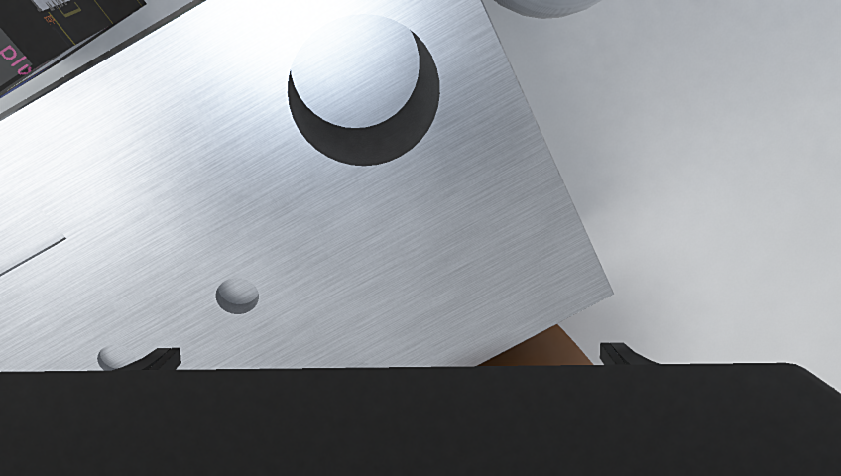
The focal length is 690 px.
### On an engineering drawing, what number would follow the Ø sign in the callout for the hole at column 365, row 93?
About 4.4 cm

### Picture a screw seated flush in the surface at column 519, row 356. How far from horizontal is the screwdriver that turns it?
About 3°

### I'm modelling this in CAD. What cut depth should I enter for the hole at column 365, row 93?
About 4.1 cm

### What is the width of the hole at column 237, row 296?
About 1.3 cm

